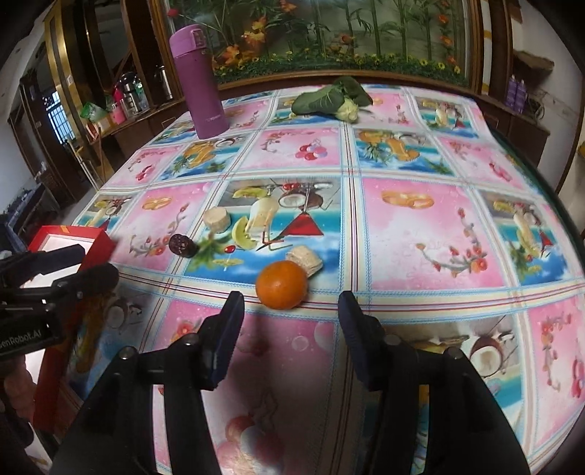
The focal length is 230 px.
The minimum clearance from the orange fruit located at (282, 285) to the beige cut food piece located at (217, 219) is 0.077 m.
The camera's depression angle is 48°.
